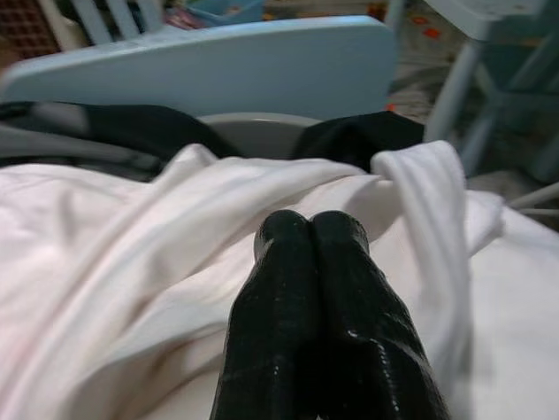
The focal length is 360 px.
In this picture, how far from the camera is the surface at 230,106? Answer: ~32.7 centimetres
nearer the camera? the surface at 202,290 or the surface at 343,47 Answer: the surface at 202,290
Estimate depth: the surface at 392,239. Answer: ~15.7 centimetres
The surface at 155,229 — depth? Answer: ~17.5 centimetres
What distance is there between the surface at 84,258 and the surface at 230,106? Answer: ~20.0 centimetres
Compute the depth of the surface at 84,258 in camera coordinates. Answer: ~17.3 centimetres
